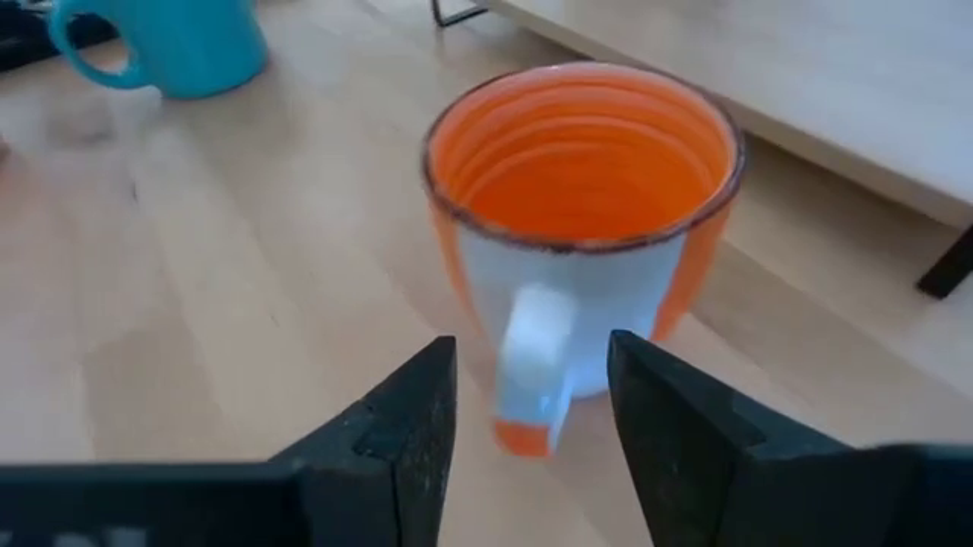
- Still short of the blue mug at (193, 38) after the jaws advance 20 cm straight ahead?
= Yep.
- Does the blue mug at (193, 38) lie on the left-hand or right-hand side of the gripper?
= left
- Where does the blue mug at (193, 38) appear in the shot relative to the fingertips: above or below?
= Above.
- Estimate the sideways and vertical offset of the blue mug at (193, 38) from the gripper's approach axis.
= 22.4 cm left, 9.1 cm up.
